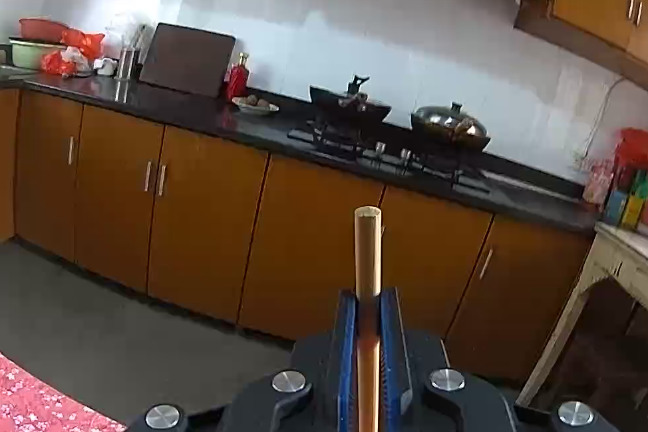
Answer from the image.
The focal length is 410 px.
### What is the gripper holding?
The gripper is holding a light brown, wooden-looking rod upright between its jaws.

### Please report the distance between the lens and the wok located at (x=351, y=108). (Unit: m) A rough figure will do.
1.4

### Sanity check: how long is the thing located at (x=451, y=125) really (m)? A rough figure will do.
0.3

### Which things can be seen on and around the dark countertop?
A dark rectangular board, a red bottle, a plate of small round items, two pans on a stove, plastic basins and red bags can be seen.

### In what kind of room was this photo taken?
The photo was taken in a kitchen.

